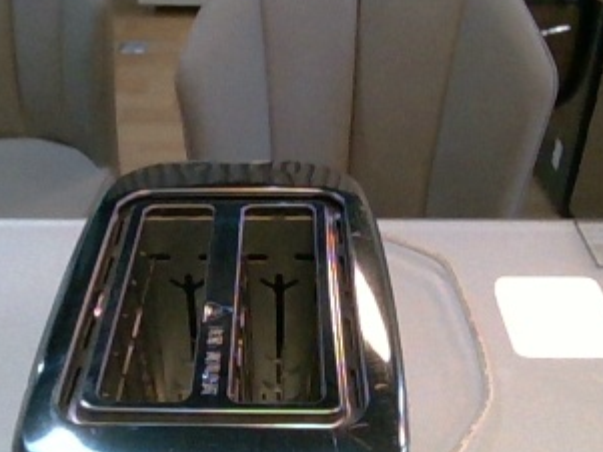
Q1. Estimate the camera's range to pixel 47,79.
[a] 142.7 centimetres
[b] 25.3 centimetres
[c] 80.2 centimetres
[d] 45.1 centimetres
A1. a

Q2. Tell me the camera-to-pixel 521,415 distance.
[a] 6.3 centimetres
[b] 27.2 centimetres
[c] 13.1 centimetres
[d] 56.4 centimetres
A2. d

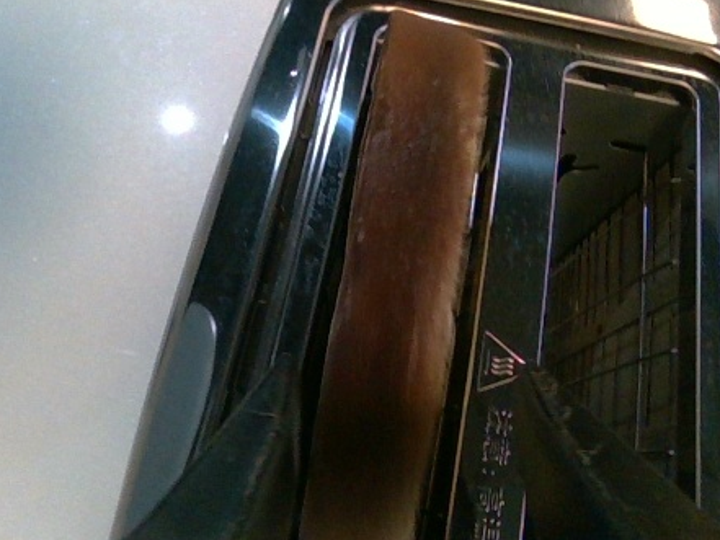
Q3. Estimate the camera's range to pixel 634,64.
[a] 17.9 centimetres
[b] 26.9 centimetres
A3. a

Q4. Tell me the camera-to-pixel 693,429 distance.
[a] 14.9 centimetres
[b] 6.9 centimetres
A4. a

